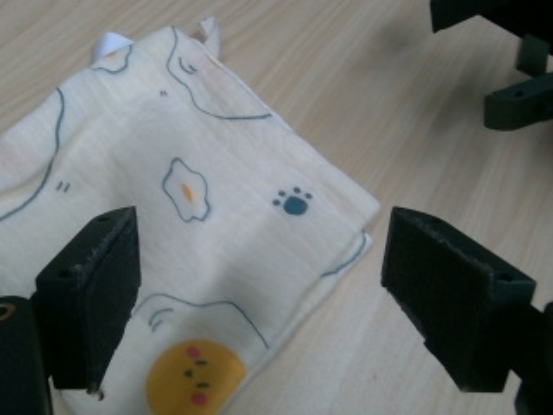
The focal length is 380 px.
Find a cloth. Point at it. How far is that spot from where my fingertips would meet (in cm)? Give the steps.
Where the fingertips would meet: at (261, 232), depth: about 11.4 cm
Cloth: at (152, 135), depth: about 17.6 cm
Forward = object depth - fingertip depth = 17.6 - 11.4 = 6.2 cm
Right of the fingertips: about -4.6 cm
Down from the fingertips: about -4.1 cm
Total distance = sqrt(forward^2 + right^2 + down^2) = sqrt(6.2^2 + (-4.6)^2 + (-4.1)^2) = 8.7 cm
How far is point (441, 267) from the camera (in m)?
0.078
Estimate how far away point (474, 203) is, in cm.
21.2
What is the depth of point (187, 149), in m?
0.181
